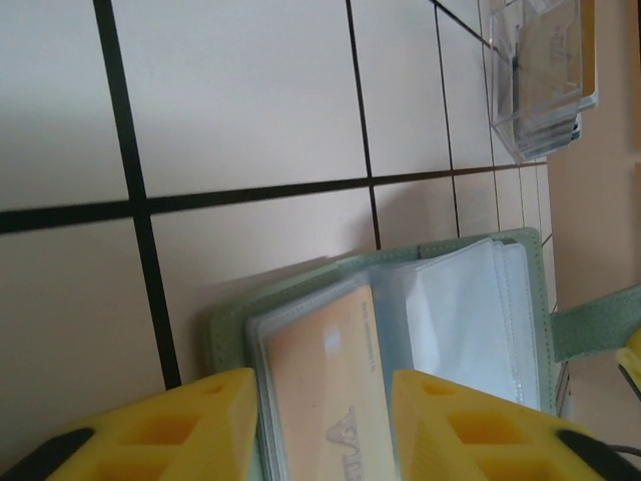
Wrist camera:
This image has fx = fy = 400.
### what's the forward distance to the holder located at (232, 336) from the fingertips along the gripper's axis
About 1.0 centimetres

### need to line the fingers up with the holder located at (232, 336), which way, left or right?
Left

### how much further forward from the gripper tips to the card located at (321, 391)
About 1.5 centimetres

